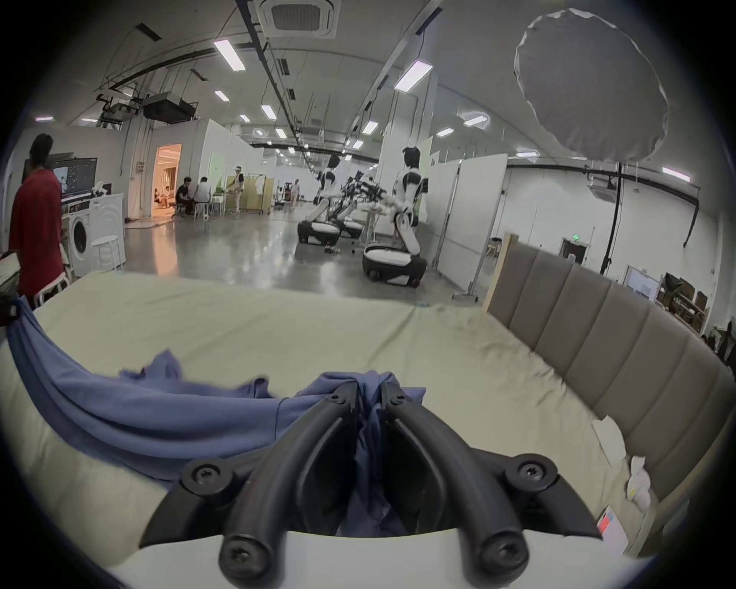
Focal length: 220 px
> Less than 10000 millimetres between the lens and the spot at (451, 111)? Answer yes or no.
yes
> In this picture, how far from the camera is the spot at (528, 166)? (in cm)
~560.0 centimetres
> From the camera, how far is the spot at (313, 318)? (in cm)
~61.0 centimetres
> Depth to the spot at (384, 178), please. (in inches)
~211.1 inches
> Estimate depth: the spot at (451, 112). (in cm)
~527.9 centimetres
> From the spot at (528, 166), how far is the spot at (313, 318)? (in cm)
~909.3 centimetres
